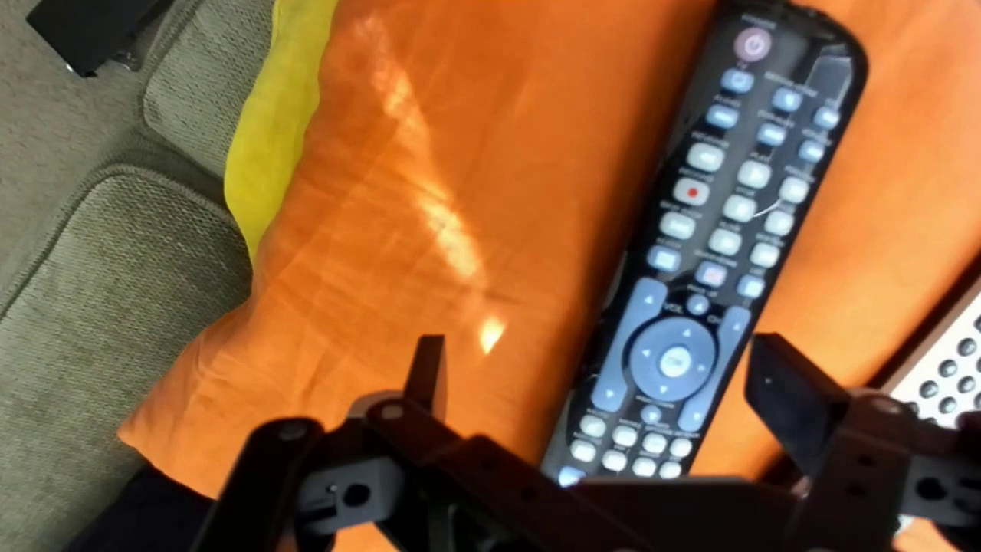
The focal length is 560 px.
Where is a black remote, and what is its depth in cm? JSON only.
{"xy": [701, 245], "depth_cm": 15.6}
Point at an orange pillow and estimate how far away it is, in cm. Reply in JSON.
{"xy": [498, 184], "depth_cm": 17.3}
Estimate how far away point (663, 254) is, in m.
0.16
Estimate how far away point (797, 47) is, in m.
0.14
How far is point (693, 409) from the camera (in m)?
0.17
